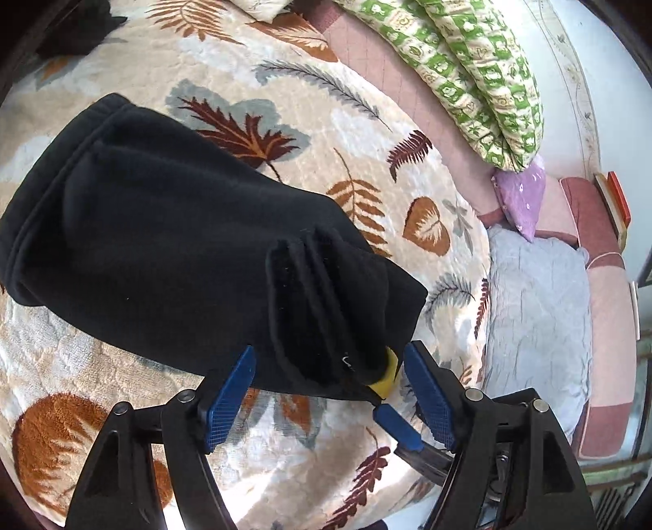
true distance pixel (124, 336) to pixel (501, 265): 0.819 m
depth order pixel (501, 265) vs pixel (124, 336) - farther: pixel (501, 265)
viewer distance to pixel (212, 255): 0.178 m
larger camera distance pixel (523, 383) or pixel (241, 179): pixel (523, 383)
